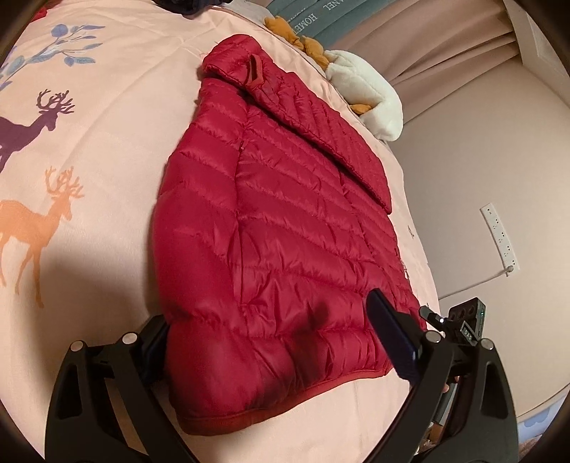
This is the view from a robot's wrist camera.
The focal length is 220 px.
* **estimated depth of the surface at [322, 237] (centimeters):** 18
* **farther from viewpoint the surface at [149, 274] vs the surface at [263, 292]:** surface at [263, 292]
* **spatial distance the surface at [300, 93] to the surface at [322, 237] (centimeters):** 22
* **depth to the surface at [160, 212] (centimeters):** 10
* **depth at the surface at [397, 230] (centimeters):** 54
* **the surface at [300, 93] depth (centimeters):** 27
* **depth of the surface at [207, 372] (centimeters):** 7
